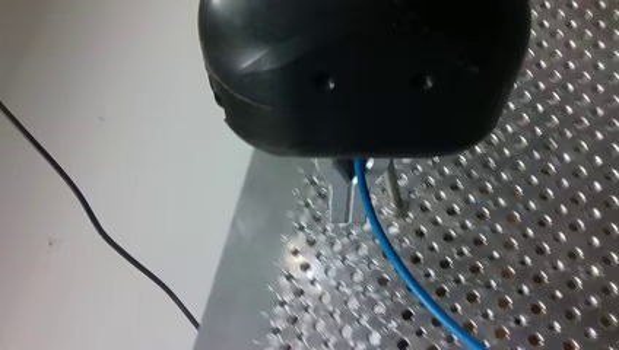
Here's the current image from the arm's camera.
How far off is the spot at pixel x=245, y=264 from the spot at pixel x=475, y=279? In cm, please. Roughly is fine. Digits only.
17
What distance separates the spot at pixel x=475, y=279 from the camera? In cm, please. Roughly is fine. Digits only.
30
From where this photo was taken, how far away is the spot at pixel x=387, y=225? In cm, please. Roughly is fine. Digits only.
33
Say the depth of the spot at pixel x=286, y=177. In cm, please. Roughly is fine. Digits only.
37
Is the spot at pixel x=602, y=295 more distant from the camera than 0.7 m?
No.
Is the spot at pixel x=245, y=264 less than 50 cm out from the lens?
Yes.
